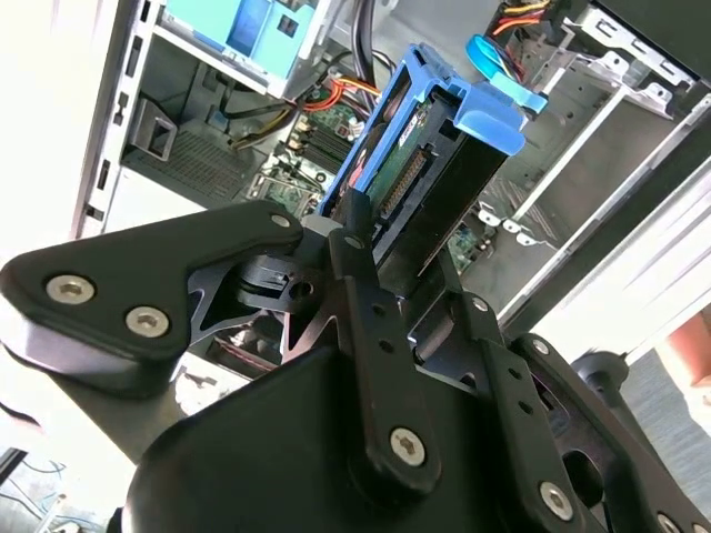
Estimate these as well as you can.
- the point at column 600, row 215 depth (millimeters): 302
- nearer item, the point at column 466, row 149 vs the point at column 608, row 162: point at column 466, row 149
- the point at column 327, row 80 depth (from camera) (millimeters): 402
- the point at column 219, row 169 vs the point at column 360, row 422 closest: point at column 360, row 422
- measured depth of the point at column 77, row 335 (millimeters): 62
